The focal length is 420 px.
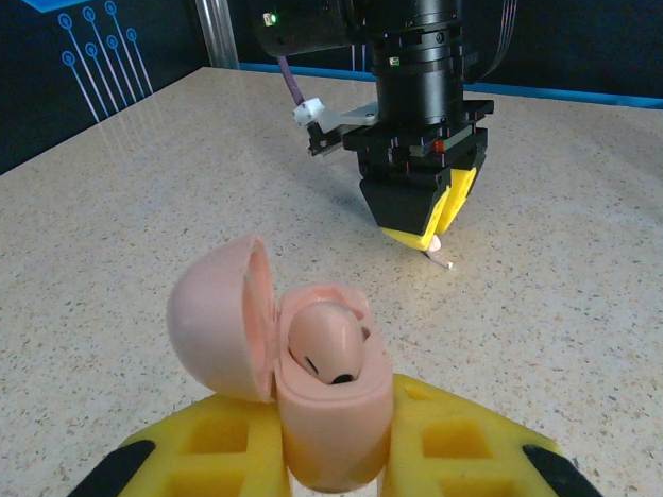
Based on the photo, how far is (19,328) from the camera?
300mm

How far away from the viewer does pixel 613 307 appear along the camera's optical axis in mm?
279

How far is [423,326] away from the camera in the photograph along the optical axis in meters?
0.278

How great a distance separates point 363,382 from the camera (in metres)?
0.065

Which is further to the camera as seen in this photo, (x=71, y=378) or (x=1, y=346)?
(x=1, y=346)

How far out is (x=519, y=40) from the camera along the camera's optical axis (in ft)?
1.845

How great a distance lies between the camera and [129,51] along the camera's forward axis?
23.70 inches

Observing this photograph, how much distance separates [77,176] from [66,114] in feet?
0.445

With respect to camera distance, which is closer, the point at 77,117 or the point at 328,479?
the point at 328,479

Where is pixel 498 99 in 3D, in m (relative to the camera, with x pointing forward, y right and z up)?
(0.548, 0.224, 0.199)

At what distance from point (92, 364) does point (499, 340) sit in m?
0.267

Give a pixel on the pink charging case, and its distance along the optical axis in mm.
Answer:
(332, 417), 62 mm

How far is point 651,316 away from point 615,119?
31.6cm

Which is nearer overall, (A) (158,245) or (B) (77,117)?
(A) (158,245)

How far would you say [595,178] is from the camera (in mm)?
393

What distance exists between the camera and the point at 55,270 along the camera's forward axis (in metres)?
0.346

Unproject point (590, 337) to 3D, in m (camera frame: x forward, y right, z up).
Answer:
(0.262, 0.166, -0.057)

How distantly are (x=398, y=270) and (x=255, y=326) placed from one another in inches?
10.22
